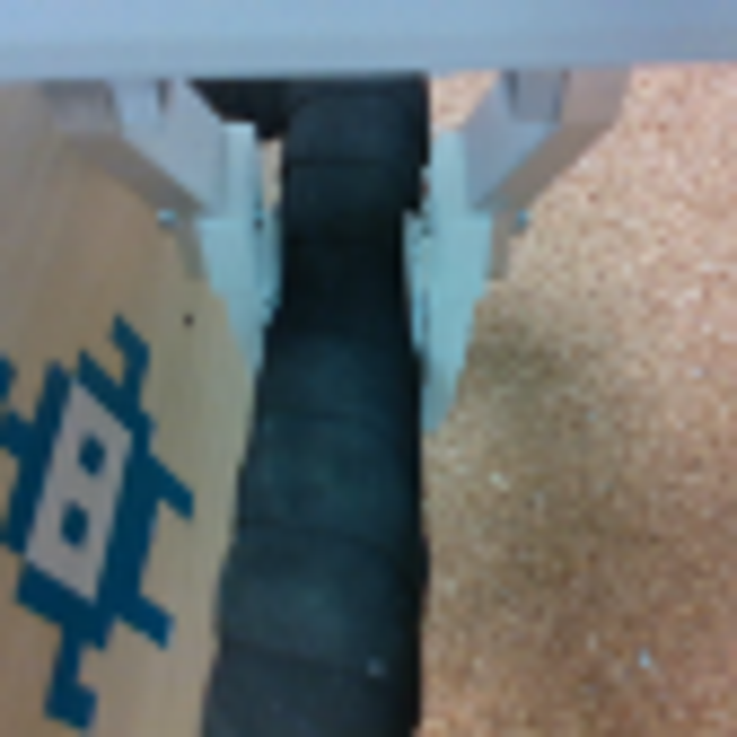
I'd like the distance from the camera to the spot at [513, 57]. Answer in cm. Leave out the unit. 8.7
Let me know the depth of the spot at [302, 21]. Answer in cm. Leave out the unit. 8.4
What's the distance between the spot at [565, 21] and the spot at [302, 21]? Answer in cm. Leave out the unit. 2.4
how far away is the spot at [311, 21] from the spot at [513, 57]
Answer in cm. Leave out the unit. 1.9
Between the spot at [460, 39] and the spot at [548, 39], how far is it? Answer in cm. Leave out the unit. 0.8
I want to know how far the spot at [548, 39] is from the camera. Answer in cm. Leave out the unit. 8.6
The spot at [460, 39] is less than 4.4 cm from camera, true? Reply YES or NO. NO.
